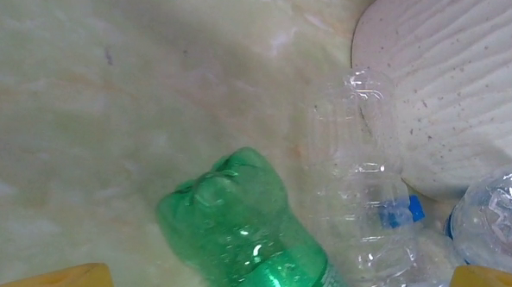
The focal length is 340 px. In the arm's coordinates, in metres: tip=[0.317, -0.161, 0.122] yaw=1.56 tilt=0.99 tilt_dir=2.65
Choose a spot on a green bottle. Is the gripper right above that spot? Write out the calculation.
Green bottle: pixel (229, 222)
Going straight down, the gripper lands at: (198, 263)
Error right in the picture ≈ 0.009 m
Error up in the picture ≈ 0.017 m
Picture right, in the arm's axes = (cos(yaw), sin(yaw)) = (cos(1.56), sin(1.56)) = (0.011, 1.000)
Picture up, in the arm's axes = (-sin(yaw), cos(yaw)) = (-1.000, 0.011)
Move = error right × picture right + error up × picture up = 0.009 × (0.011, 1.000) + 0.017 × (-1.000, 0.011) = (-0.017, 0.009) m
New position = tip + move = (0.317, -0.161) + (-0.017, 0.009) = (0.300, -0.152) m
Distance to move = √((-0.017)² + 0.009²) = 0.019 m
Lined up (within 0.02 m)? 0.019 < 0.02, so yes
